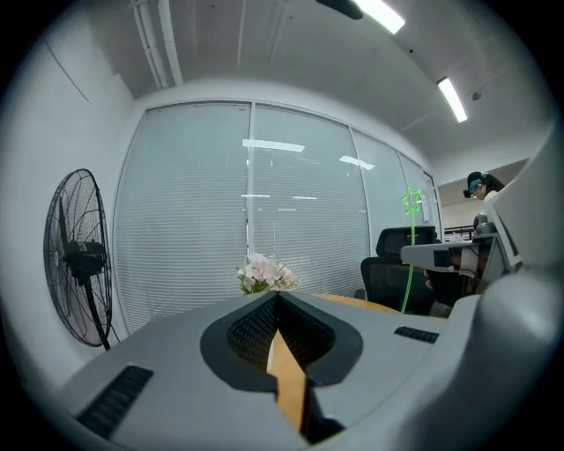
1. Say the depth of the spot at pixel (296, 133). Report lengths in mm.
1080 mm
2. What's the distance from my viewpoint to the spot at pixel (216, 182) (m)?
0.867 m
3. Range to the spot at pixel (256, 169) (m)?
0.946 m
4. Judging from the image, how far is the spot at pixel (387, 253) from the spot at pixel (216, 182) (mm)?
1165 mm
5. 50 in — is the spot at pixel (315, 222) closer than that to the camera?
yep
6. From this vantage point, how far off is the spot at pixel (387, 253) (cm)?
60.7 cm
